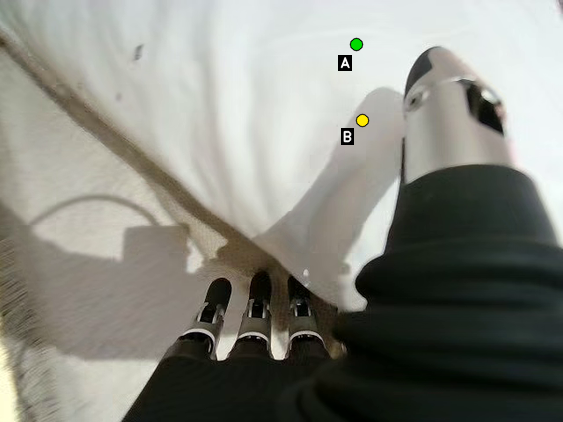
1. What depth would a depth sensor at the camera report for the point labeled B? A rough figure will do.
13 cm
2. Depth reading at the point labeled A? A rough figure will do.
13 cm
